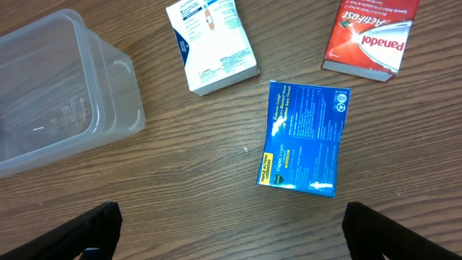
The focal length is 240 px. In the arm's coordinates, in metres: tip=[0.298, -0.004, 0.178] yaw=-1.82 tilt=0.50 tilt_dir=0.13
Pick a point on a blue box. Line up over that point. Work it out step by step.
Blue box: pixel (307, 107)
Where the gripper would land: (258, 167)
Offset right in the picture ≈ 0.049 m
Offset up in the picture ≈ 0.062 m
Picture right, in the arm's axes = (cos(yaw), sin(yaw)) = (cos(-1.82), sin(-1.82)) = (-0.247, -0.969)
Picture up, in the arm's axes = (-sin(yaw), cos(yaw)) = (0.969, -0.247)
Move = offset right * picture right + offset up * picture up = 0.049 * (-0.247, -0.969) + 0.062 * (0.969, -0.247) = (0.048, -0.063) m
Goal = tip + move = (0.298, -0.004) + (0.048, -0.063) = (0.346, -0.067) m
Length of the move = sqrt(0.048^2 + (-0.063)^2) = 0.079 m
Lined up before moving (within 0.02 m)? 0.079 >= 0.02, so no
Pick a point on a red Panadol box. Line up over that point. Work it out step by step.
Red Panadol box: pixel (371, 29)
Where the gripper would land: (258, 167)
Offset right in the picture ≈ 0.111 m
Offset up in the picture ≈ 0.139 m
Picture right, in the arm's axes = (cos(yaw), sin(yaw)) = (cos(-1.82), sin(-1.82)) = (-0.247, -0.969)
Picture up, in the arm's axes = (-sin(yaw), cos(yaw)) = (0.969, -0.247)
Move = offset right * picture right + offset up * picture up = 0.111 * (-0.247, -0.969) + 0.139 * (0.969, -0.247) = (0.107, -0.142) m
Goal = tip + move = (0.298, -0.004) + (0.107, -0.142) = (0.405, -0.146) m
Length of the move = sqrt(0.107^2 + (-0.142)^2) = 0.178 m
Lined up before moving (within 0.02 m)? 0.178 >= 0.02, so no
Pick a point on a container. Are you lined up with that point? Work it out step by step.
Container: pixel (71, 105)
Where the gripper would land: (258, 167)
Offset right in the picture ≈ -0.278 m
Offset up in the picture ≈ 0.076 m
Picture right, in the arm's axes = (cos(yaw), sin(yaw)) = (cos(-1.82), sin(-1.82)) = (-0.247, -0.969)
Picture up, in the arm's axes = (-sin(yaw), cos(yaw)) = (0.969, -0.247)
Move = offset right * picture right + offset up * picture up = -0.278 * (-0.247, -0.969) + 0.076 * (0.969, -0.247) = (0.142, 0.251) m
Goal = tip + move = (0.298, -0.004) + (0.142, 0.251) = (0.440, 0.247) m
Length of the move = sqrt(0.142^2 + 0.251^2) = 0.288 m
Lined up (within 0.02 m)? 0.288 >= 0.02, so no
